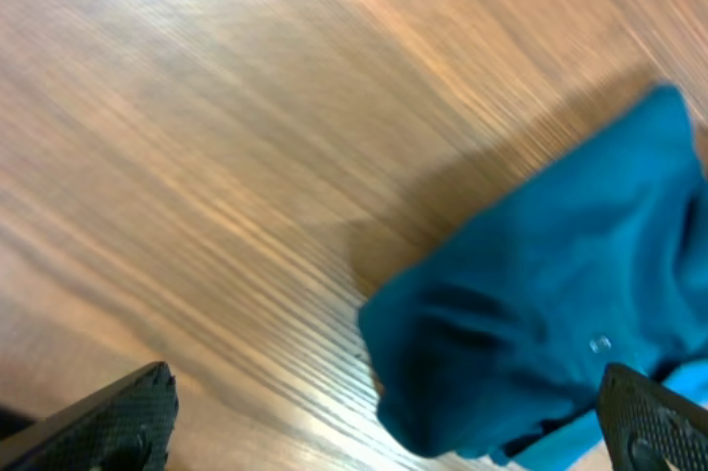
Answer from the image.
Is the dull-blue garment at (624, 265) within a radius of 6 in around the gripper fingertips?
no
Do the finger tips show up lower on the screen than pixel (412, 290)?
yes
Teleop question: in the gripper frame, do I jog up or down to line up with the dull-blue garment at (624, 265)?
down
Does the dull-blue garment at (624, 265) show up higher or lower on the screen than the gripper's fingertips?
higher
